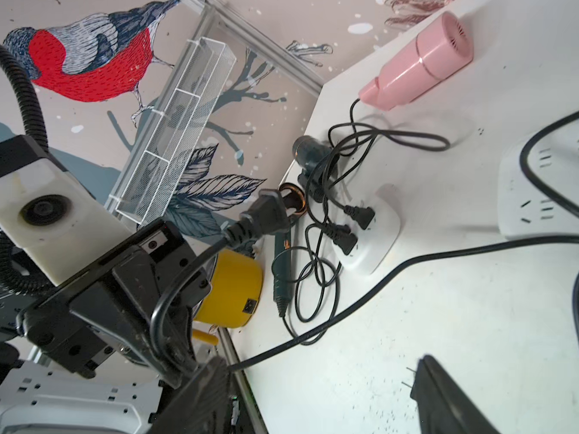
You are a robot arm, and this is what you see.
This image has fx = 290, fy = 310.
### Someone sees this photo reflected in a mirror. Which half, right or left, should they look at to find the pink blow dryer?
left

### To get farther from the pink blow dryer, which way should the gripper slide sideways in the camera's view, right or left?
left

